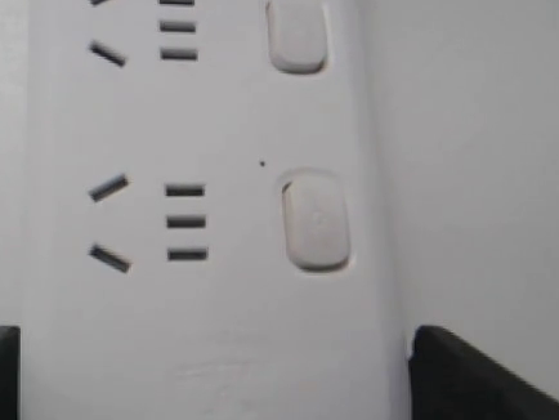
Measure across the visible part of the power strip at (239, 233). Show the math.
Actual span ≈ 7.0 cm
Edges: (30, 233), (388, 233)
Span in pixels = 388 - 30 = 358 px
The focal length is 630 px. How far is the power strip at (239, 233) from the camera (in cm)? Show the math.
Depth = focal length · actual span / span in pixels = 630 · 7.0 / 358 = 12.3 cm
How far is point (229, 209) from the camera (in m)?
0.123
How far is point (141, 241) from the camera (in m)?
0.118
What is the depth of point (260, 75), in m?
0.133
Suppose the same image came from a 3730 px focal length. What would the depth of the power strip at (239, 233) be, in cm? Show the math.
Depth = focal length · actual span / span in pixels = 3730 · 7.0 / 358 = 72.9 cm
